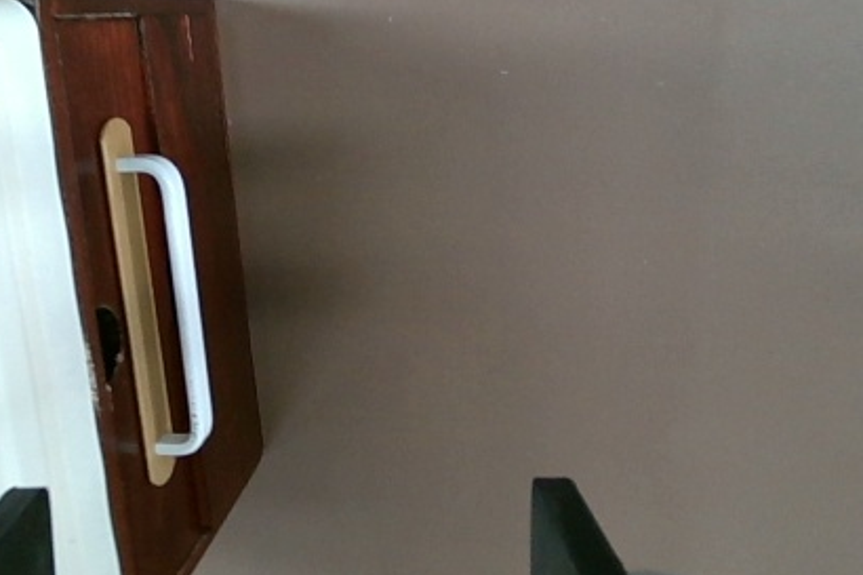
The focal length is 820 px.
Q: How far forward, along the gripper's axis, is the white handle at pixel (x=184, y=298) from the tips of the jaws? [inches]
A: That'd be 10.4in.
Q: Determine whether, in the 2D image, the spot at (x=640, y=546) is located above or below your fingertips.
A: In the 2D image, the spot at (x=640, y=546) is below the fingertips.
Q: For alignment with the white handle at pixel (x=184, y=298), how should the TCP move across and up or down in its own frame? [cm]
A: Move the gripper 7.2cm left and 4.6cm down.
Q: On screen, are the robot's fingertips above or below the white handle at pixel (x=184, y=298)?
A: The robot's fingertips appear below the white handle at pixel (x=184, y=298) in the image.
